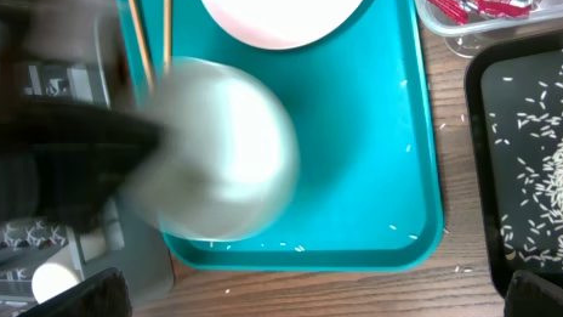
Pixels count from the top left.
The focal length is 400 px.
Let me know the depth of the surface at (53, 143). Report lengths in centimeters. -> 20.5 cm
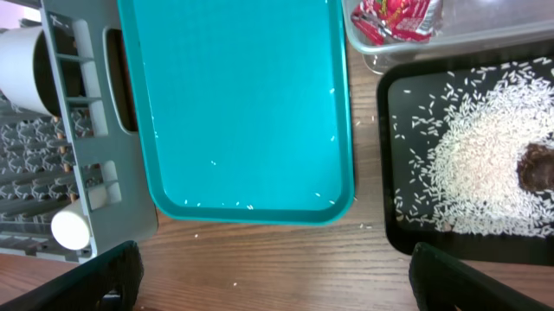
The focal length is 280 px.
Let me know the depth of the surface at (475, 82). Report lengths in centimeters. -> 26.3 cm
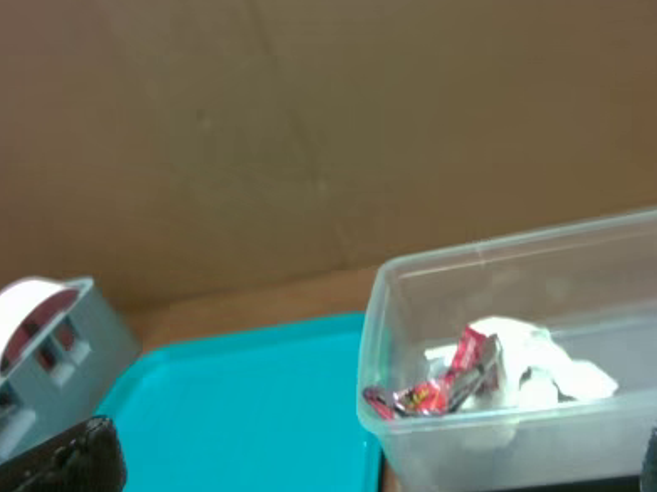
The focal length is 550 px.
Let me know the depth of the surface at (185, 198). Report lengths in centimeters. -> 67.1 cm
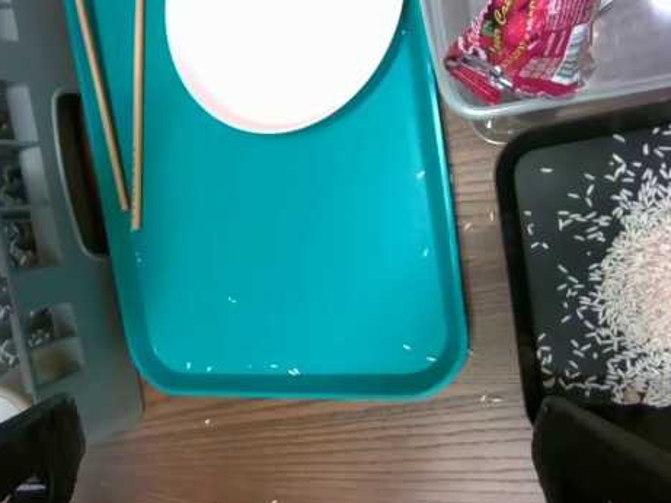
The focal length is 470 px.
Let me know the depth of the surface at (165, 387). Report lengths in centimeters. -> 41.6 cm
